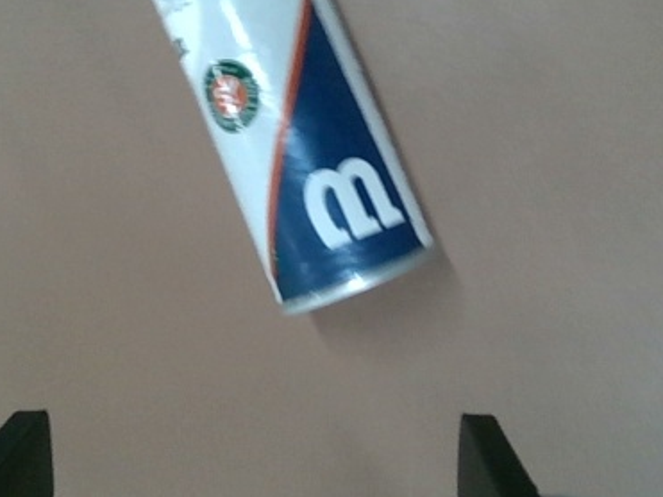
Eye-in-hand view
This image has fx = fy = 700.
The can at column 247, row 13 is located 18.0 cm from the end effector's fingertips.
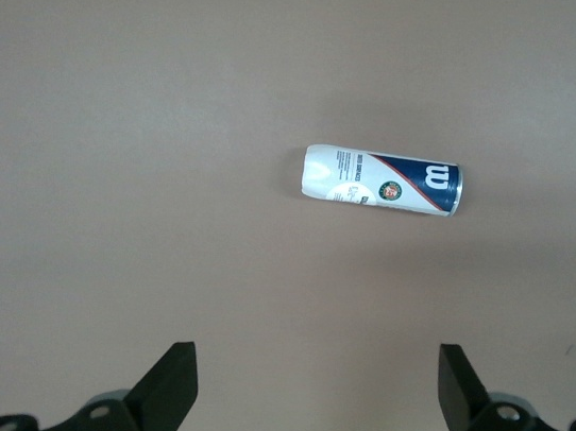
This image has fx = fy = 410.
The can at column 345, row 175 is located 39.4 cm from the end effector's fingertips.
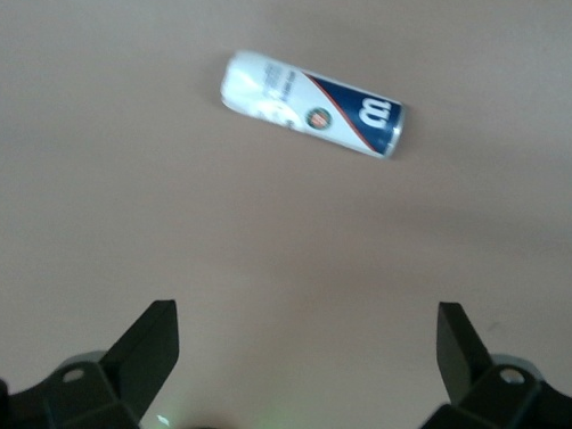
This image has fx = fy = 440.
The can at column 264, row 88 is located 37.9 cm from the end effector's fingertips.
